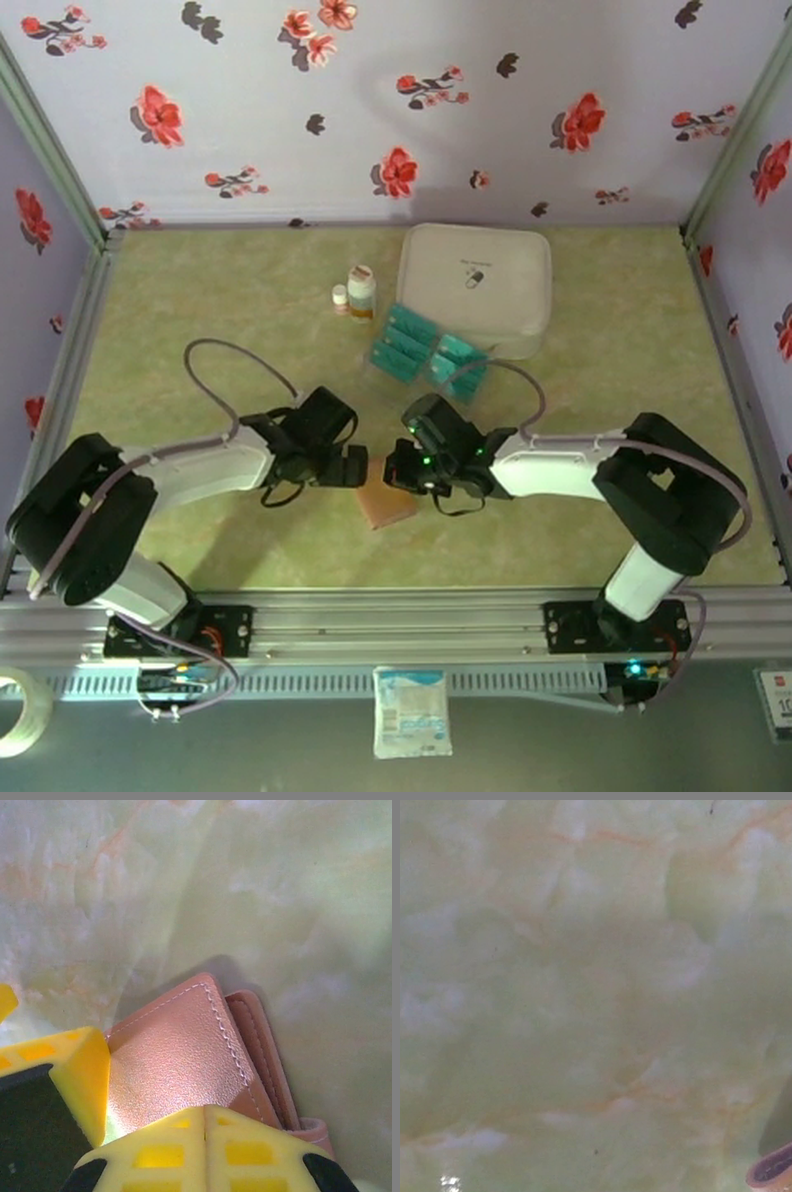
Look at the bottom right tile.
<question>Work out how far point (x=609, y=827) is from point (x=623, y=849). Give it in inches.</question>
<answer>Roughly 0.2 inches in a straight line.</answer>
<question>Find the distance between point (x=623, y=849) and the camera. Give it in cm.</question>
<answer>That's 9.6 centimeters.</answer>
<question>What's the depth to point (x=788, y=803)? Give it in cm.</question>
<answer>Depth: 9.7 centimeters.</answer>
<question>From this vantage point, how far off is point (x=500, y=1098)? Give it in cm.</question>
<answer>Point (x=500, y=1098) sits about 9.9 centimeters away.</answer>
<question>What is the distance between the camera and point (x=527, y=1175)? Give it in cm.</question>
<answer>10.1 centimeters, roughly.</answer>
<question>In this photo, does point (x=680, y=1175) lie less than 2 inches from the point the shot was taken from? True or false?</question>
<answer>False.</answer>
